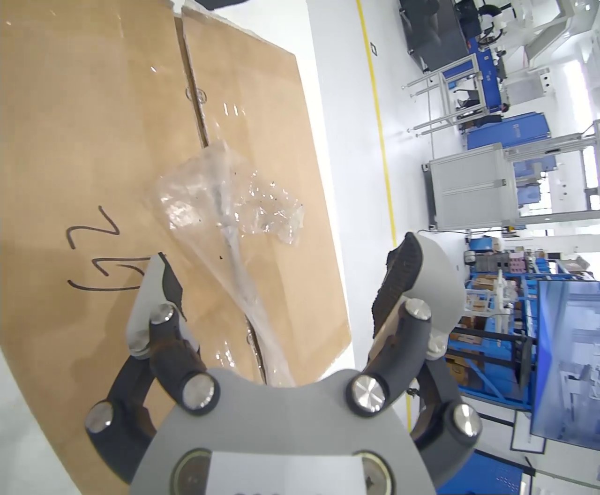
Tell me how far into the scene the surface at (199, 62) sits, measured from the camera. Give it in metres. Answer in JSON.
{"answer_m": 0.148}
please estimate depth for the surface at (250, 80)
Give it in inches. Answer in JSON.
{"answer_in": 6.9}
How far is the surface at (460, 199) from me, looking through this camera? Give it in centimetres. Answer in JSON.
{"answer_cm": 271.4}
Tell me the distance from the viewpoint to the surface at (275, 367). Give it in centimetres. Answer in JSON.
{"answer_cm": 18.4}
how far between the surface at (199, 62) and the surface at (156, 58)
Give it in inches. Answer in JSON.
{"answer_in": 1.1}
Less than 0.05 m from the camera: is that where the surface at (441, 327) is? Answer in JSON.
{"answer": false}
